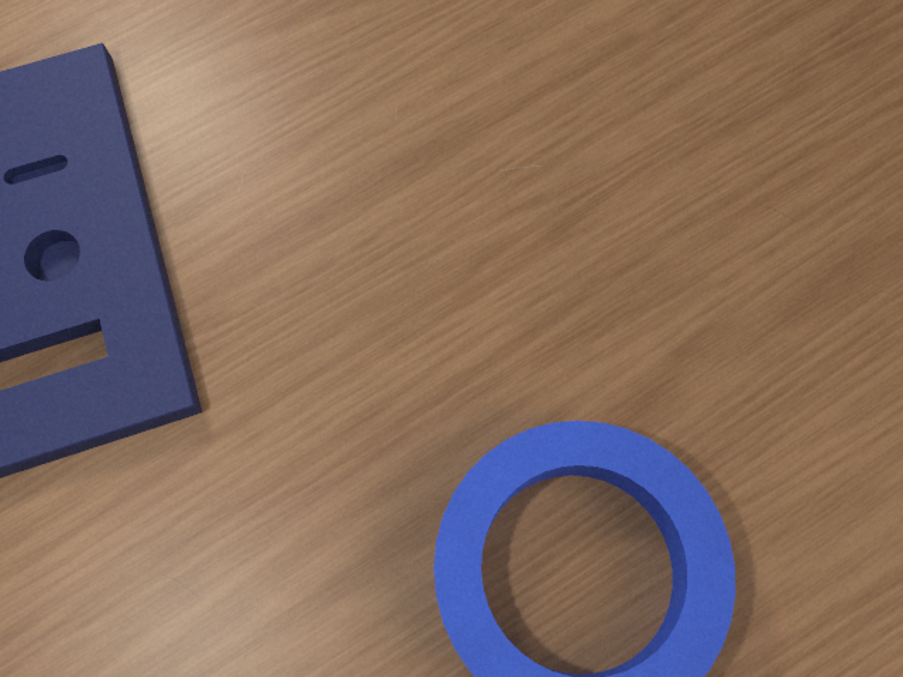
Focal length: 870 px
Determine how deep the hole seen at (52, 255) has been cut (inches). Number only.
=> 0.5
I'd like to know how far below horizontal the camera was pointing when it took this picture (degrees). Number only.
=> 72
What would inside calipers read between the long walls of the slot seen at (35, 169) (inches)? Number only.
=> 0.3
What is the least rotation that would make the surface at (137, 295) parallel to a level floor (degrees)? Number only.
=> 0
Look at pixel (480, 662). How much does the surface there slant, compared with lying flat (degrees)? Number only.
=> 0
